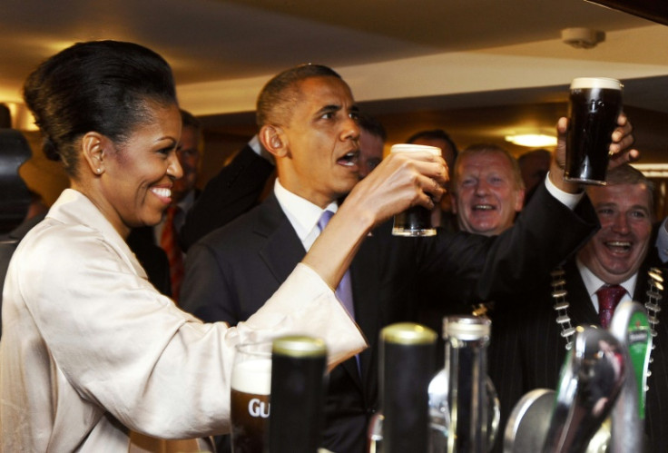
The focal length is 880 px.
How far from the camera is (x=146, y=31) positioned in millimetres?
5488

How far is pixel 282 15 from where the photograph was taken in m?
5.01

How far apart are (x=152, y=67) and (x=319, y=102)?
1.01 m

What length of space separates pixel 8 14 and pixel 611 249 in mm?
3973

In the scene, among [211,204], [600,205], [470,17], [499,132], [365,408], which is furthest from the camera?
[499,132]

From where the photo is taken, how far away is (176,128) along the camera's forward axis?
5.15 feet

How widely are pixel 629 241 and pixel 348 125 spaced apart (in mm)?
865

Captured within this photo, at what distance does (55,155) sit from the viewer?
5.15ft

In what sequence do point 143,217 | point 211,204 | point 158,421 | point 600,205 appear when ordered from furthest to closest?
point 211,204
point 600,205
point 143,217
point 158,421

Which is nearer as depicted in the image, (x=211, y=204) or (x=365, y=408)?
(x=365, y=408)

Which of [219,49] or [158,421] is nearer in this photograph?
[158,421]

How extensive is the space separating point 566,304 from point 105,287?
54.8 inches

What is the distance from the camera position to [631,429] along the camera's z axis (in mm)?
827

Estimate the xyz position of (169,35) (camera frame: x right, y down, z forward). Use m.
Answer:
(-1.05, -1.21, 5.62)

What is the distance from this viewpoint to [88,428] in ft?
4.35

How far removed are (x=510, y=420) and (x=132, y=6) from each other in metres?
4.52

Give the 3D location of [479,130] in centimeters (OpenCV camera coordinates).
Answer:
(144, -95, 874)

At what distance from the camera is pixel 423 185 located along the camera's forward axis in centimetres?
151

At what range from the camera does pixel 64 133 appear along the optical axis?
1504 millimetres

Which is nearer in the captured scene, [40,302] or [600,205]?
[40,302]

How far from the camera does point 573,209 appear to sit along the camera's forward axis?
1814 millimetres

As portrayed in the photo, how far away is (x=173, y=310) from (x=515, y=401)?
1.29 metres

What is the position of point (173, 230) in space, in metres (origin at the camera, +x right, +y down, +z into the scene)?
(-0.80, 0.02, 4.43)
